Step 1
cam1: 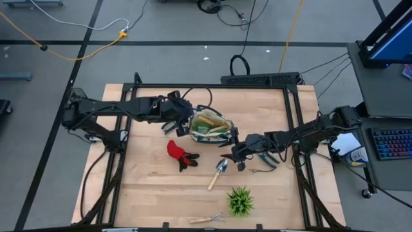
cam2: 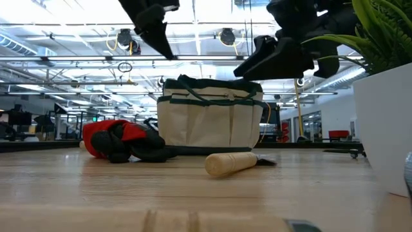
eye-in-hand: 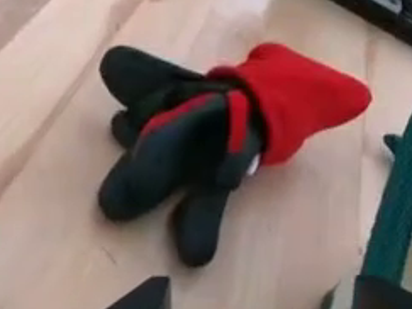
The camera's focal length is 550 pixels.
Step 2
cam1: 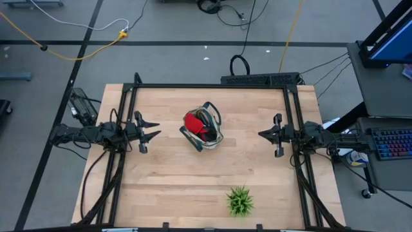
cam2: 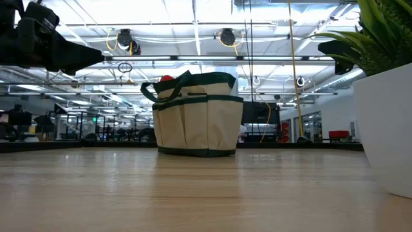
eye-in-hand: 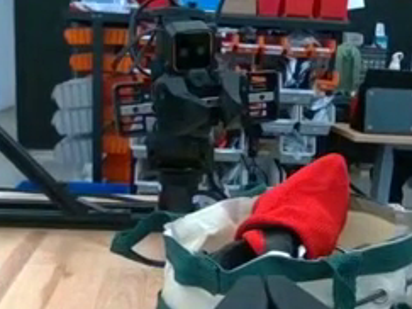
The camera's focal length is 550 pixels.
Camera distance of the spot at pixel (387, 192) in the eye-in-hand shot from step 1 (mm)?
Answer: 181 mm.
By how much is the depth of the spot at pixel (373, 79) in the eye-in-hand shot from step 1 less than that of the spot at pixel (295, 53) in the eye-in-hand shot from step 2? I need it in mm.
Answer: 1838 mm.
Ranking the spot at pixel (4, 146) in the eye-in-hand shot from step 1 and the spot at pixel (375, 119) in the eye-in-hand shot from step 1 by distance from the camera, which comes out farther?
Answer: The spot at pixel (375, 119) in the eye-in-hand shot from step 1.
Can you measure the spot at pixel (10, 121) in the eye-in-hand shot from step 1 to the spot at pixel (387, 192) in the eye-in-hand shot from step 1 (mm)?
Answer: 190 mm.
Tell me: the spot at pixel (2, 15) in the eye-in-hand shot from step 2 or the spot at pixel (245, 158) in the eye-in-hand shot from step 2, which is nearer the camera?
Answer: The spot at pixel (245, 158) in the eye-in-hand shot from step 2.
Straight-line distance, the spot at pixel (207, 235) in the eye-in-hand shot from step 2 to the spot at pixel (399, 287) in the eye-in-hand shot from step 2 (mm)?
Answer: 123 mm.
